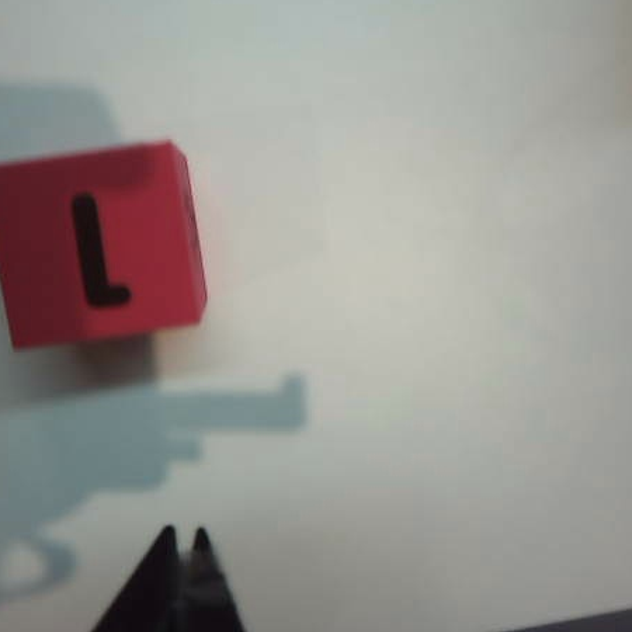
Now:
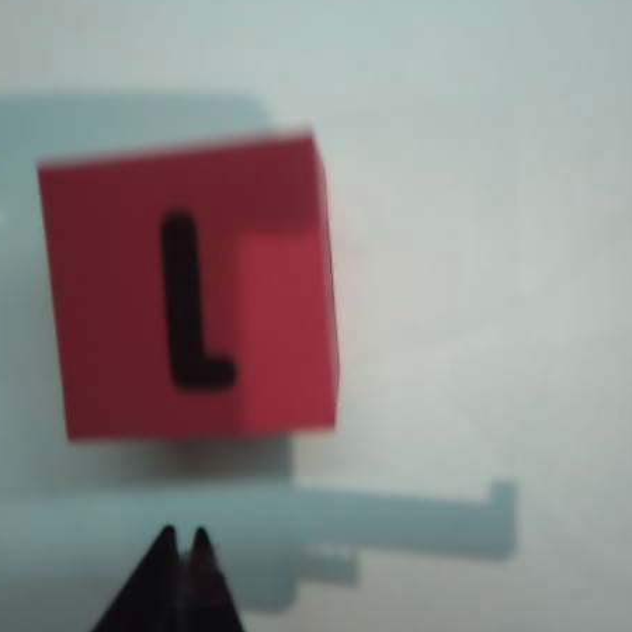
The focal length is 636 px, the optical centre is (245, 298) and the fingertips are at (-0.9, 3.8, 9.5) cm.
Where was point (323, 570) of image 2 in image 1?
[180, 450]
